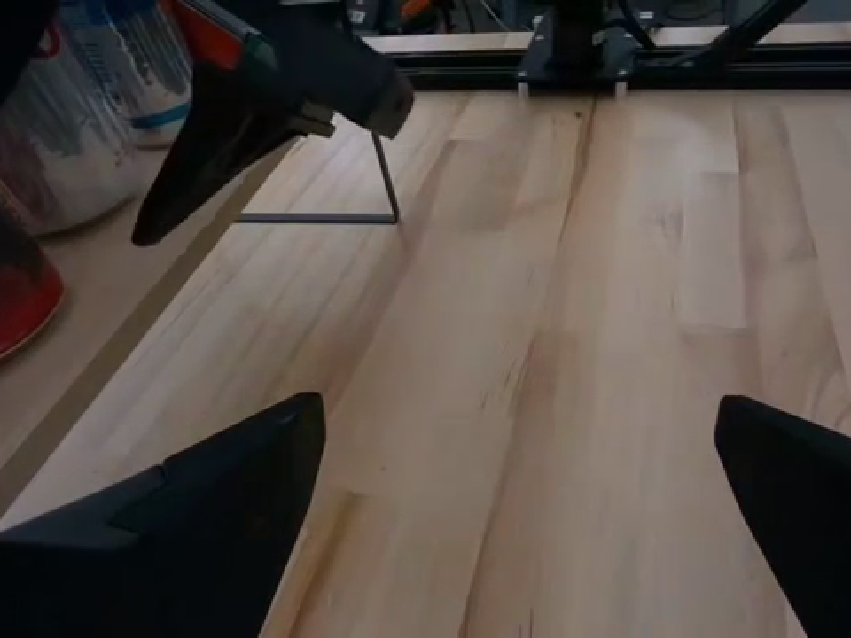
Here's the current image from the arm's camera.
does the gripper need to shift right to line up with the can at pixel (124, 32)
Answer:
No.
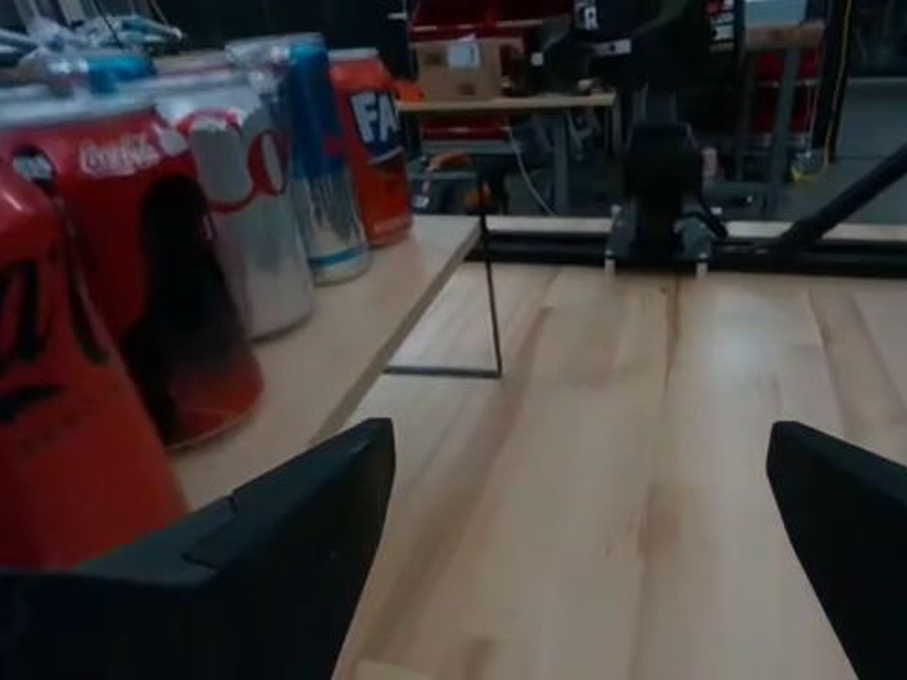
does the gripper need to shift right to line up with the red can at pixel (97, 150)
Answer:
No.
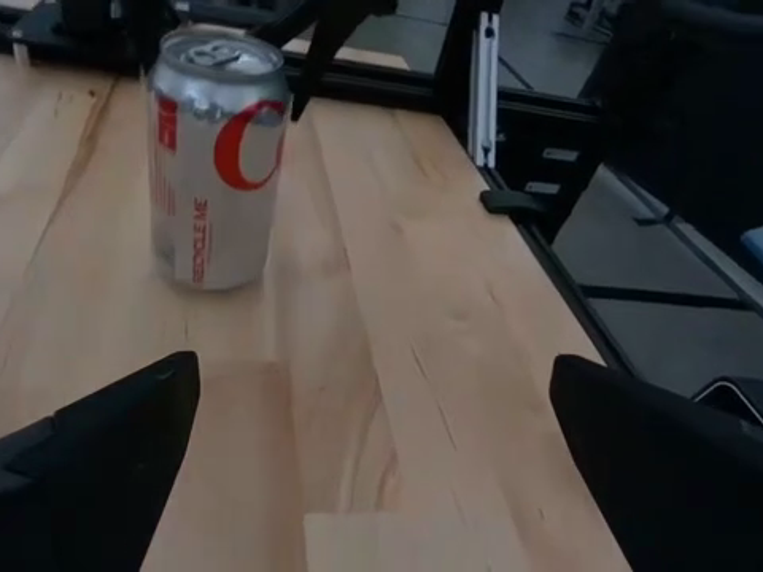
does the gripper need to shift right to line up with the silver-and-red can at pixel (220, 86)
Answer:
No.
